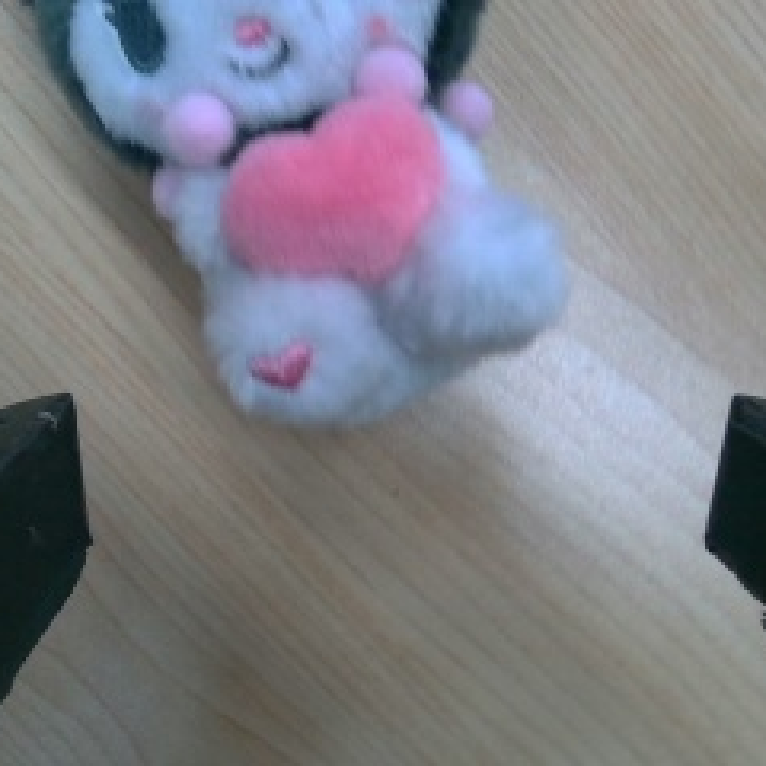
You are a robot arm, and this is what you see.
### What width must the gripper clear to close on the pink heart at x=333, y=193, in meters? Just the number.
0.027

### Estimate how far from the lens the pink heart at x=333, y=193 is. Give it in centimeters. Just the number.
9.2

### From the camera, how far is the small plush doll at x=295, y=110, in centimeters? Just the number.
10.0

